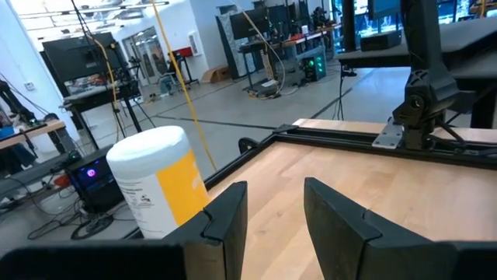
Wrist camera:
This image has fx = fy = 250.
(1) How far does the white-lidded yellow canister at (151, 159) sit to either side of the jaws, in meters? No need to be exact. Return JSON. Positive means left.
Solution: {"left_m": 0.13}
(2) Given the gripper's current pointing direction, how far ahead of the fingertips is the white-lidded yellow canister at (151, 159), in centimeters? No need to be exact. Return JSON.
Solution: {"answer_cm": 18}
